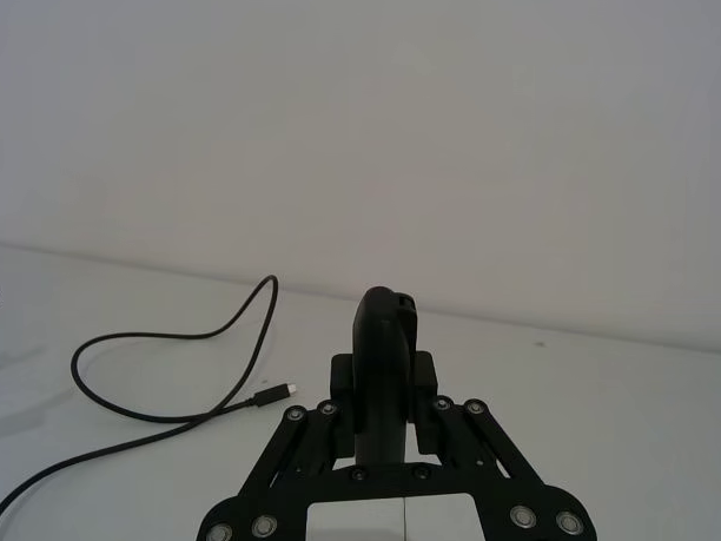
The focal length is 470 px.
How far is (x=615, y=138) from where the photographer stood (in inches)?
15.70

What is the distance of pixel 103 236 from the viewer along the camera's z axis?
0.581m

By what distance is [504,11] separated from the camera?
1.220 feet

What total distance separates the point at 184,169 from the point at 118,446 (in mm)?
305

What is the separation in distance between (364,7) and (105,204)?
0.383 m

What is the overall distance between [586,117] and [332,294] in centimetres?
30.7

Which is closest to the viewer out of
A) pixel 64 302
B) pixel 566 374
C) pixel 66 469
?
pixel 66 469

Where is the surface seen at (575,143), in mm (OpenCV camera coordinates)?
(189, -112, 408)

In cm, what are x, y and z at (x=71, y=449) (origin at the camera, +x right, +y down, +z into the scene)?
(-20.4, 12.6, 32.1)

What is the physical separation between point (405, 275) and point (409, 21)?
247mm

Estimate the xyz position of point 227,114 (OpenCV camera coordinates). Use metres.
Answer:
(-0.135, -0.158, 0.470)

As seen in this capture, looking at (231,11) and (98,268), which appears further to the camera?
(98,268)

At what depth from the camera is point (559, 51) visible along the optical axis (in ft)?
1.238

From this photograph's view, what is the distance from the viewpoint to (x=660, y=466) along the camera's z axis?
1.030 feet

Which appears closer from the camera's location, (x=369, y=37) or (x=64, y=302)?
(x=369, y=37)

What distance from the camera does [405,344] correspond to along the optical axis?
6.09 inches

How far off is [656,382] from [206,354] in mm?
386

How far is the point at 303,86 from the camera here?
43.7 cm

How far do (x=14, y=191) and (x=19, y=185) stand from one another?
0.043ft

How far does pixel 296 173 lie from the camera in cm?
48.4

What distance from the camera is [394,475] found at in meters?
0.113

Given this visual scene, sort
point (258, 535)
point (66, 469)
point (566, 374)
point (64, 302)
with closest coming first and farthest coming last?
point (258, 535) → point (66, 469) → point (566, 374) → point (64, 302)
